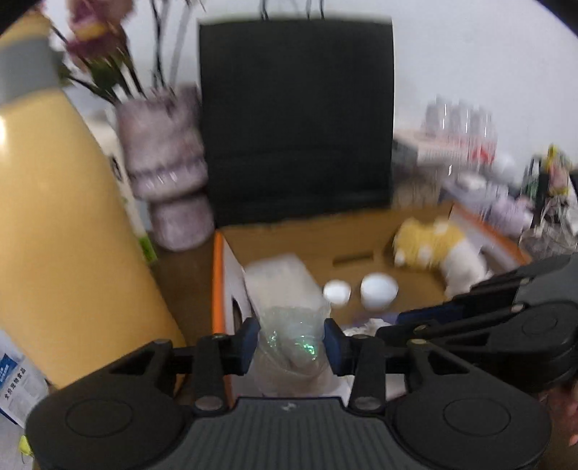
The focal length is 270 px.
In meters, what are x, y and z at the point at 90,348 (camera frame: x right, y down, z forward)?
(-0.127, 0.056, 0.130)

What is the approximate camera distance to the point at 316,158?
338 millimetres

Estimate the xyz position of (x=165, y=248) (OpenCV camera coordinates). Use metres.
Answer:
(-0.197, -0.019, 0.392)

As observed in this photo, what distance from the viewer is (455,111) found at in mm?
397

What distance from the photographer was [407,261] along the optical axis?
0.996 ft

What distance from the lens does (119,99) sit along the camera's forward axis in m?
0.243

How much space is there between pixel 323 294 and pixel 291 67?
26.9cm

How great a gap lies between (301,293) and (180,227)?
0.737 feet

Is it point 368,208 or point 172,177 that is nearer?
point 172,177

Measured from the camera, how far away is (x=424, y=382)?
6.5cm

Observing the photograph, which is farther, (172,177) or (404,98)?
(404,98)

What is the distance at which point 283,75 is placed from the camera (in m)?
0.269

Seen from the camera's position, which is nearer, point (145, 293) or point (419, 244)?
point (145, 293)

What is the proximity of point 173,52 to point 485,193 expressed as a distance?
0.547 metres

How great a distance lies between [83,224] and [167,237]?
27.3cm

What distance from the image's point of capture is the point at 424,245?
0.978ft

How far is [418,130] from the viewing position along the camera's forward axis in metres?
0.423

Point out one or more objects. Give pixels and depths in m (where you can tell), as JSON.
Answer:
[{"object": "clear plastic bag", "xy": [289, 336]}, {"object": "orange cardboard box", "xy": [218, 289], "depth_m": 0.212}]
